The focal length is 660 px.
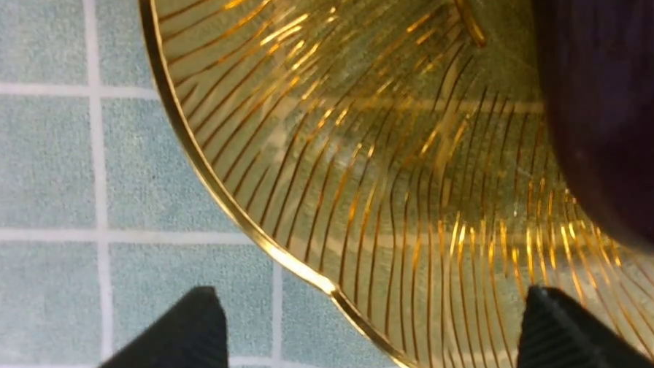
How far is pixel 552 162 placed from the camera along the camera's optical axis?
0.596 ft

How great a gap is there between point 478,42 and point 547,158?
0.038m

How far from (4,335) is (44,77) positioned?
0.072 m

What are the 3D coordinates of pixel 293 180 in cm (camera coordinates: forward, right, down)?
(16.1, -0.8, -0.1)

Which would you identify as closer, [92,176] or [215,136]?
[215,136]

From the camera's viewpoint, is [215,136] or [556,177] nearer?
[215,136]

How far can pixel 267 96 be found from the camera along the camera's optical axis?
159 mm

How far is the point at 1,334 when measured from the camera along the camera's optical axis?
18.6 centimetres

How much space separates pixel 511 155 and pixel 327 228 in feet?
0.187

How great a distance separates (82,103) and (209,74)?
0.046 metres

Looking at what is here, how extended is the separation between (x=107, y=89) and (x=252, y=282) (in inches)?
2.54

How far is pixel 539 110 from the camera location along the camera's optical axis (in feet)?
0.584

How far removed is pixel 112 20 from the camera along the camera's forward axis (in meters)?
0.166

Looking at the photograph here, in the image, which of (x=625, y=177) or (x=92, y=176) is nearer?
(x=625, y=177)

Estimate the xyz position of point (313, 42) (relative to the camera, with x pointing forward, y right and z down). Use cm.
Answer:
(16.6, -0.3, -3.6)

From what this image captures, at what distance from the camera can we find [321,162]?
0.168 m

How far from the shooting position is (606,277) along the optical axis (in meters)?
0.187

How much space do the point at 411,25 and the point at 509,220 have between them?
2.43 inches

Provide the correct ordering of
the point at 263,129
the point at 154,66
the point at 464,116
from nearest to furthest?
1. the point at 154,66
2. the point at 263,129
3. the point at 464,116

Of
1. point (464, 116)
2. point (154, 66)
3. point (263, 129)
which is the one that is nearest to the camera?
point (154, 66)

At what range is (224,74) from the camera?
0.147m

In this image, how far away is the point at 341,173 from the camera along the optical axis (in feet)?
0.561

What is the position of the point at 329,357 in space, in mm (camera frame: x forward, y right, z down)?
(195, 1, 51)
